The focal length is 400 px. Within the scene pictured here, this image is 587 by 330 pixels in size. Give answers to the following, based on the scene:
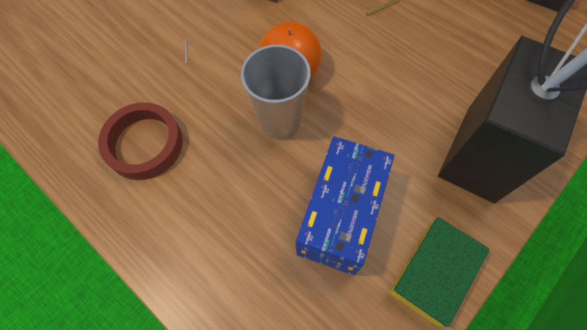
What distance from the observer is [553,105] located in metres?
0.37

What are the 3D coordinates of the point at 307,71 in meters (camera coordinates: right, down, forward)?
(0.015, -0.101, 0.431)

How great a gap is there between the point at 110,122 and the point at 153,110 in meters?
0.06

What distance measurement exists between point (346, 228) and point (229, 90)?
0.27 metres

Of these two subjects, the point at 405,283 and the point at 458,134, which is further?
the point at 458,134

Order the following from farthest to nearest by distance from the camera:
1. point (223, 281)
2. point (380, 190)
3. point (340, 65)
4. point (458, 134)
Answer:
point (340, 65)
point (458, 134)
point (223, 281)
point (380, 190)

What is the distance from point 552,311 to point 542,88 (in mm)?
954

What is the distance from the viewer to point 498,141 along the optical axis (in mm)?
381

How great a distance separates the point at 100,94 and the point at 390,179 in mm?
405

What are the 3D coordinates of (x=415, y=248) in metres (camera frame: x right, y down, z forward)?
(0.139, 0.095, 0.460)

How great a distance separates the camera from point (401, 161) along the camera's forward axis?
1.659ft

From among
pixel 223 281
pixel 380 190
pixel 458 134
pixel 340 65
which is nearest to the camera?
pixel 380 190

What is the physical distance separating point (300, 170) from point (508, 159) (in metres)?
0.23

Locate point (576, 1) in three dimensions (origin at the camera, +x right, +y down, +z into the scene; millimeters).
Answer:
(422, -244, 601)

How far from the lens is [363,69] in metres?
0.56

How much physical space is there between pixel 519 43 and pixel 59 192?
1.791ft

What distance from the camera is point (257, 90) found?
48.6cm

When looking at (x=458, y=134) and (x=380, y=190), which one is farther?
(x=458, y=134)

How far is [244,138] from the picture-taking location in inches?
20.58

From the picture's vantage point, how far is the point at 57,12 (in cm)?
61.3

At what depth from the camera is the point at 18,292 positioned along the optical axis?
119.0cm

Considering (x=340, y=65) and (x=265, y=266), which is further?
(x=340, y=65)

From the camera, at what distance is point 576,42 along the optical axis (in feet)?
1.12
